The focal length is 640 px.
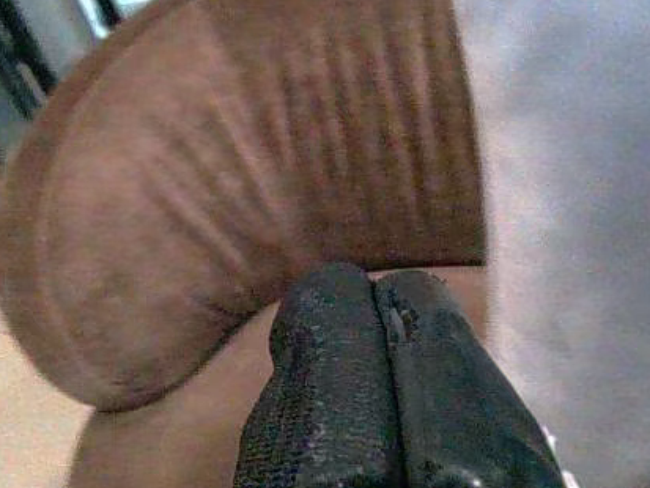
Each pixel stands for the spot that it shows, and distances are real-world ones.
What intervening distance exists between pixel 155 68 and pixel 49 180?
150mm

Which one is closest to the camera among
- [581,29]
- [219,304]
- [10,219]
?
[581,29]

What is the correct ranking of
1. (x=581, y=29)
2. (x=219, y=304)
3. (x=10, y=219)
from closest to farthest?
(x=581, y=29) → (x=10, y=219) → (x=219, y=304)

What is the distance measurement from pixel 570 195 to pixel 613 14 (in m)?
0.095

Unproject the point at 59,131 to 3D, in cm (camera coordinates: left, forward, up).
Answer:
(25.5, 61.1, 10.8)

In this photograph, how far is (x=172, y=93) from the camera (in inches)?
24.96

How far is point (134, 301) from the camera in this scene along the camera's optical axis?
0.624m

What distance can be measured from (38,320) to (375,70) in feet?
1.303

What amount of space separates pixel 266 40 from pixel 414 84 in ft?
0.504

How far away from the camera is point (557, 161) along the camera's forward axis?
351 mm

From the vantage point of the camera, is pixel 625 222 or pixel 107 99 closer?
pixel 625 222

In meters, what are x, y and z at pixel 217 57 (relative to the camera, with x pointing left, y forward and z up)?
(0.107, 0.642, 0.186)

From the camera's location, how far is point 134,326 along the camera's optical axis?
628 millimetres

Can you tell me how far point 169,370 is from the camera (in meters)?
0.667

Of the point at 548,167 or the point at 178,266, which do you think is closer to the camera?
the point at 548,167

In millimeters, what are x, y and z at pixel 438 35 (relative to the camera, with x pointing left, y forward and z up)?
(-106, 605, 196)

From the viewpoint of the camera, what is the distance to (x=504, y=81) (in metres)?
0.351

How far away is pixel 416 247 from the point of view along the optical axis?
0.704m

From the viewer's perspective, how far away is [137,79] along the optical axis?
629mm

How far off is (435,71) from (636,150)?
31.3 centimetres

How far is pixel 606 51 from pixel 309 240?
0.433 metres

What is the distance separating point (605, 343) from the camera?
1.289ft

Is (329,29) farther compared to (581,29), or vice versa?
(329,29)
